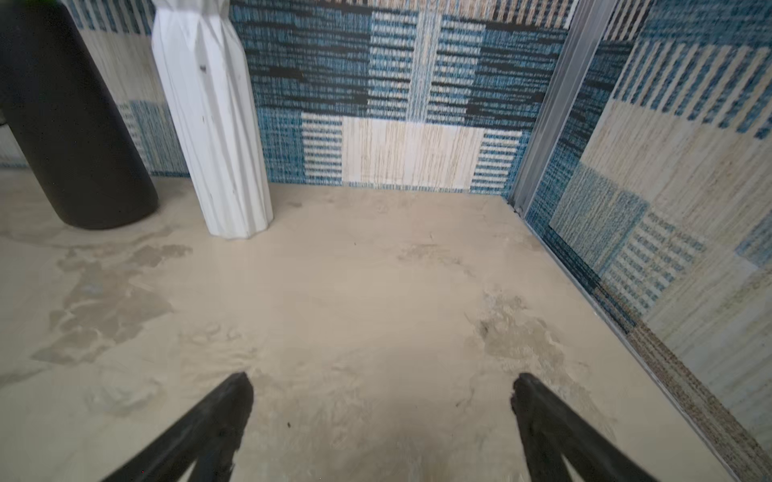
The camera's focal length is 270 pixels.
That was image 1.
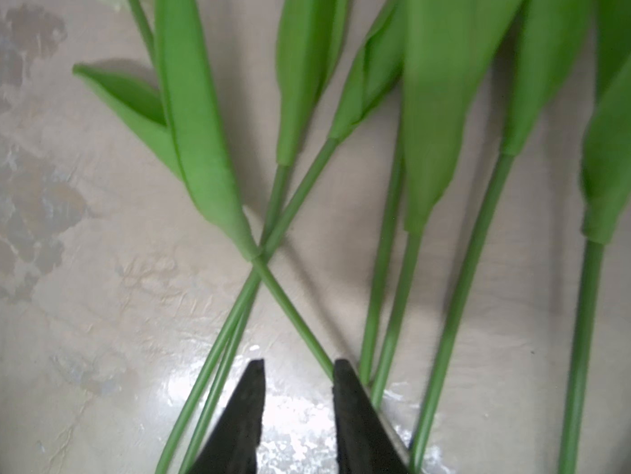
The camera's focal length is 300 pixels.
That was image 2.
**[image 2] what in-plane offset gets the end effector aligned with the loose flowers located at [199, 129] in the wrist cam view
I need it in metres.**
0.037m to the left, 0.060m up

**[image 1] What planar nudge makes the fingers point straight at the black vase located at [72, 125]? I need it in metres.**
0.318m to the left, 0.059m up

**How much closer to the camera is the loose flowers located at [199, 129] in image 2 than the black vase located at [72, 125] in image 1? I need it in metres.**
0.163m

